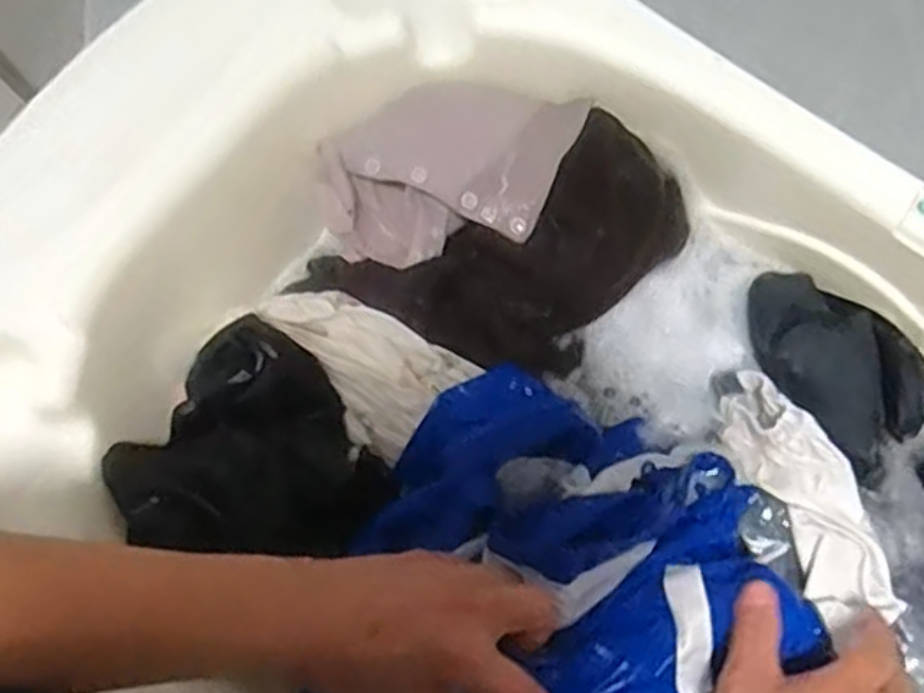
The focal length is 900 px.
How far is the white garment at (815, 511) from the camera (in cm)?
56.9
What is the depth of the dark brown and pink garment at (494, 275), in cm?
58.6
